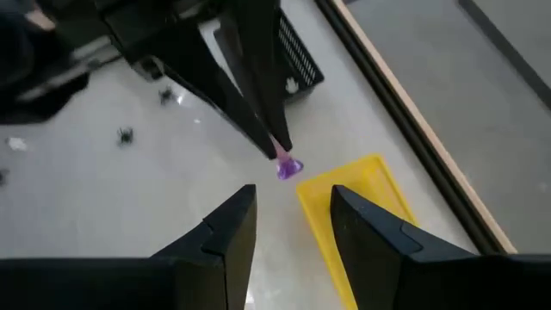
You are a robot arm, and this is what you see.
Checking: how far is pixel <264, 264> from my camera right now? 365 millimeters
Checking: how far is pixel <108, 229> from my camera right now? 395 millimeters
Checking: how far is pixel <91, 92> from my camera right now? 471 millimeters
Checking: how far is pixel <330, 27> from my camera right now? 475 millimeters
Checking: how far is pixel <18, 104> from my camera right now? 115 millimeters
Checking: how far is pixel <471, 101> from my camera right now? 1300 millimeters
